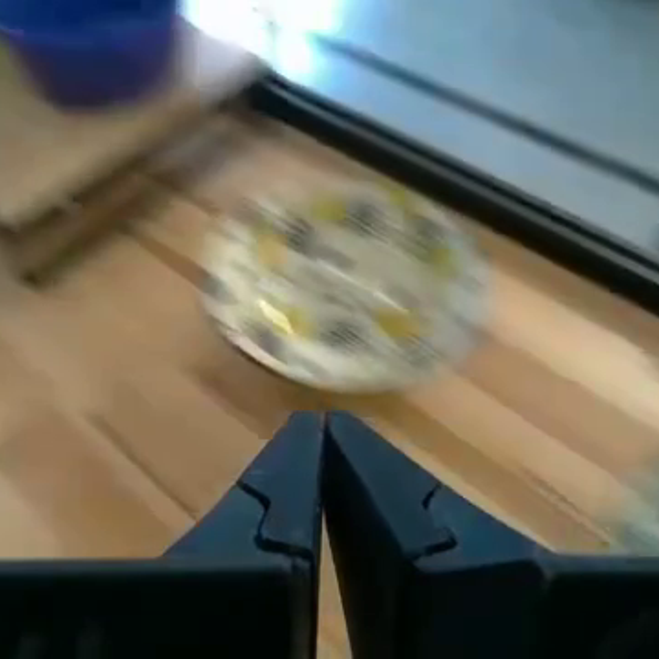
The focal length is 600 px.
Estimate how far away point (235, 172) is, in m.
0.378
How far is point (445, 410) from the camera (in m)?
0.276
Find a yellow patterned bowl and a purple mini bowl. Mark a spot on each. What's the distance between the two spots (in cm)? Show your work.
Yellow patterned bowl: pixel (345, 286), depth ≈ 30.1 cm
Purple mini bowl: pixel (97, 55), depth ≈ 30.9 cm
Difference across the image ≈ 17.5 cm
Depth difference = 30.9 - 30.1 = 0.8 cm
Straight-line distance = √(difference across the image² + depth difference²) = √(17.5² + 0.8²) = 17.5 cm
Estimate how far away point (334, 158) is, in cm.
38.3
